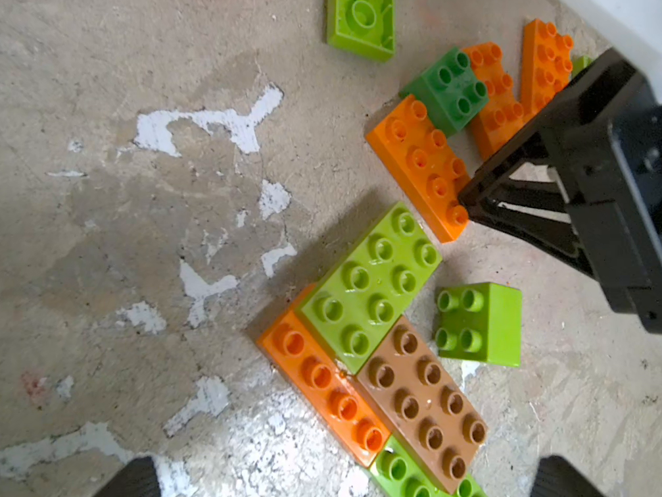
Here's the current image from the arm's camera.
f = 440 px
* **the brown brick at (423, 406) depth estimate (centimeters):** 17.3
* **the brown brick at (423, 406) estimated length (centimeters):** 6.3
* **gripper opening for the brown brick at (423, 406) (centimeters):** 3.3
